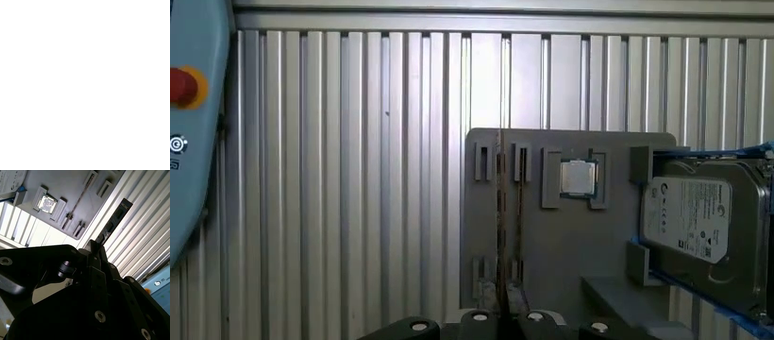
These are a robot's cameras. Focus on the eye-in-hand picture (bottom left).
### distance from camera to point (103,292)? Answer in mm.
From the viewpoint of this photo, point (103,292) is 79 mm away.

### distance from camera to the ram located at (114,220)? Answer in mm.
From the viewpoint of this photo, the ram located at (114,220) is 139 mm away.

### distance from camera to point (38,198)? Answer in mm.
From the viewpoint of this photo, point (38,198) is 310 mm away.

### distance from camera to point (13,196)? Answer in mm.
From the viewpoint of this photo, point (13,196) is 292 mm away.

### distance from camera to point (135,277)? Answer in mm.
From the viewpoint of this photo, point (135,277) is 433 mm away.

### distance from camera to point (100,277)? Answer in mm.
From the viewpoint of this photo, point (100,277) is 92 mm away.

